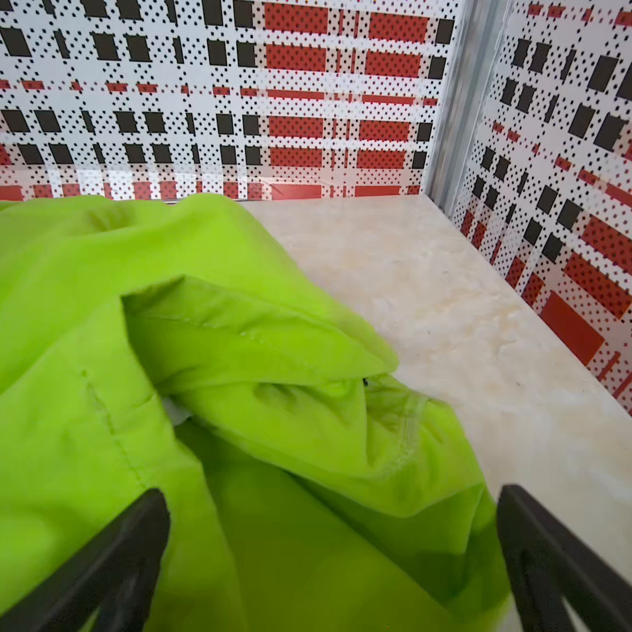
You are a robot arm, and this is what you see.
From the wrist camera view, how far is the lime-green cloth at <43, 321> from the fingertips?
About 4.2 in from the lime-green cloth at <43, 321>.
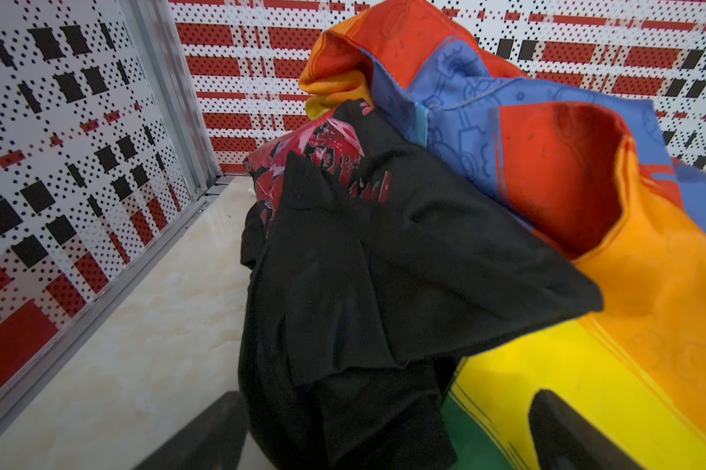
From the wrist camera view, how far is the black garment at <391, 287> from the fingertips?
About 2.1 in from the black garment at <391, 287>.
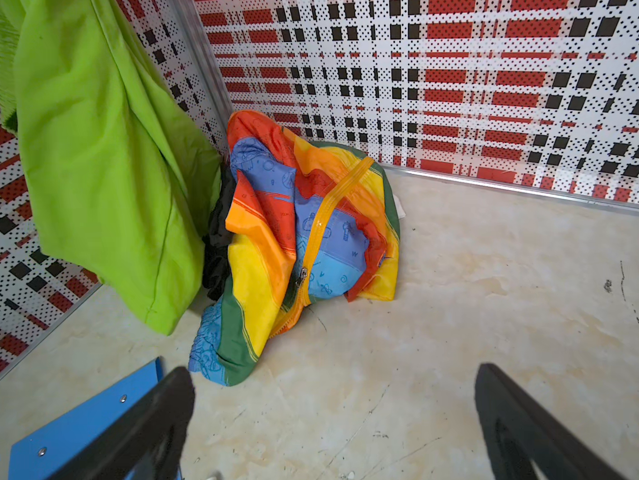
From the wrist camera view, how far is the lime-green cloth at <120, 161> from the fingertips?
About 12.0 in from the lime-green cloth at <120, 161>.
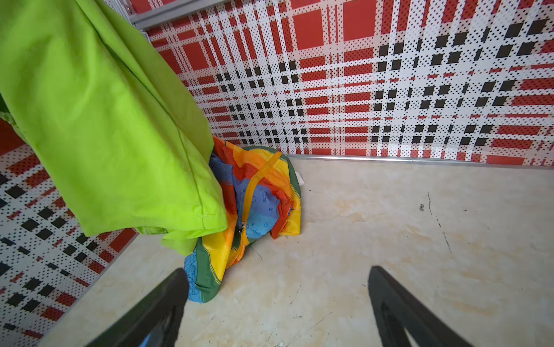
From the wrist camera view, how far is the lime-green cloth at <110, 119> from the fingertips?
About 10.2 in from the lime-green cloth at <110, 119>.
